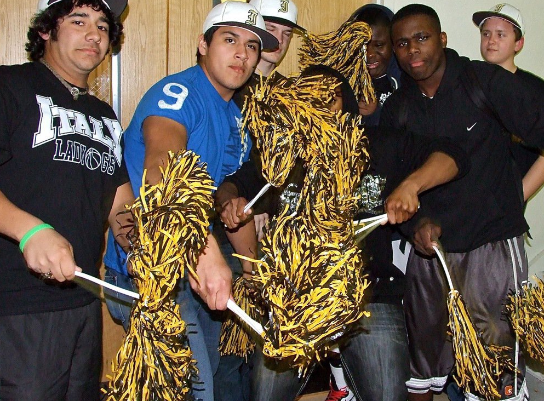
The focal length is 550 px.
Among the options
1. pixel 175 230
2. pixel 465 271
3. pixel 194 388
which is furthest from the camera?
pixel 465 271

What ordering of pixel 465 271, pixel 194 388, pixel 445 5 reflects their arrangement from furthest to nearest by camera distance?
1. pixel 445 5
2. pixel 465 271
3. pixel 194 388

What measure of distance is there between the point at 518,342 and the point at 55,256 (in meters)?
1.63

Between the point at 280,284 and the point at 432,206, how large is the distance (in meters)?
0.95

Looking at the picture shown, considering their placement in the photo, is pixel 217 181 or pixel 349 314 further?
pixel 217 181

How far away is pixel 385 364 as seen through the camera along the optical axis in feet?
5.91

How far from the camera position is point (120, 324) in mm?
2772

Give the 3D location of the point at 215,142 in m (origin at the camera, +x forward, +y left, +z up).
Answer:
(1.75, 0.18, 0.19)

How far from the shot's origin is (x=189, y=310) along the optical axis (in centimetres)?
171

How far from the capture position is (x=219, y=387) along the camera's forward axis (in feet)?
6.99

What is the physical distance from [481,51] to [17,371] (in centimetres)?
265

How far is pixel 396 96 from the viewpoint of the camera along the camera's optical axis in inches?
86.8

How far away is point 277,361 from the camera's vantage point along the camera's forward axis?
5.66ft

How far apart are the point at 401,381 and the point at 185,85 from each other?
1.19m

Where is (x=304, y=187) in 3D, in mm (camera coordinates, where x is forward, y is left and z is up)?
(1555, -92, 37)

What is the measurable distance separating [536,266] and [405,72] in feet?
5.84

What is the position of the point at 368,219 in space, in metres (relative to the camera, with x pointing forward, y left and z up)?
(1.65, -0.29, -0.06)

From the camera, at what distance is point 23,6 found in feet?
8.48

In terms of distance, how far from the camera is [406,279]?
215 centimetres

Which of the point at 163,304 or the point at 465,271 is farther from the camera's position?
the point at 465,271

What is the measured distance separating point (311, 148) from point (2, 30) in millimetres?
1853

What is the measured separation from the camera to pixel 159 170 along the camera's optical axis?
1.39 m

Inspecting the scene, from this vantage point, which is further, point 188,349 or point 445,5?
point 445,5
